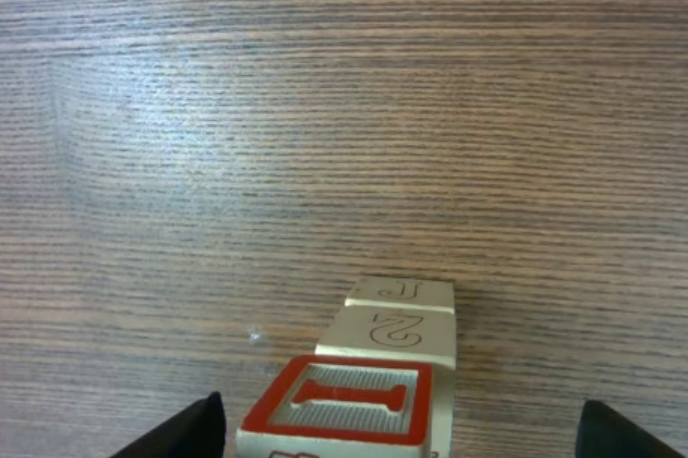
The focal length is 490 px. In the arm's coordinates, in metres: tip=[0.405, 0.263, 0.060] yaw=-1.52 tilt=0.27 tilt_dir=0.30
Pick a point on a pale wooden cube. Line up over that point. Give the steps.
Pale wooden cube: at (333, 433)
Where the gripper would land: (399, 424)
Offset right in the picture ≈ -0.009 m
Offset up in the picture ≈ 0.008 m
Picture right, in the arm's axes = (cos(yaw), sin(yaw)) = (cos(-1.52), sin(-1.52)) = (0.051, -0.999)
Picture up, in the arm's axes = (-sin(yaw), cos(yaw)) = (0.999, 0.051)
Move = offset right × picture right + offset up × picture up = -0.009 × (0.051, -0.999) + 0.008 × (0.999, 0.051) = (0.008, 0.009) m
New position = tip + move = (0.405, 0.263) + (0.008, 0.009) = (0.413, 0.272) m
Distance to move = √(0.008² + 0.009²) = 0.012 m
Lined up before moving (within 0.02 m)? 0.012 < 0.02, so yes
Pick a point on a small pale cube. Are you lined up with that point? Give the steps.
Small pale cube: at (372, 331)
Where the gripper would land: (399, 424)
Offset right in the picture ≈ -0.007 m
Offset up in the picture ≈ 0.011 m
Picture right, in the arm's axes = (cos(yaw), sin(yaw)) = (cos(-1.52), sin(-1.52)) = (0.051, -0.999)
Picture up, in the arm's axes = (-sin(yaw), cos(yaw)) = (0.999, 0.051)
Move = offset right × picture right + offset up × picture up = -0.007 × (0.051, -0.999) + 0.011 × (0.999, 0.051) = (0.011, 0.008) m
New position = tip + move = (0.405, 0.263) + (0.011, 0.008) = (0.416, 0.271) m
Distance to move = √(0.011² + 0.008²) = 0.014 m
Lined up (within 0.02 m)? 0.014 < 0.02, so yes
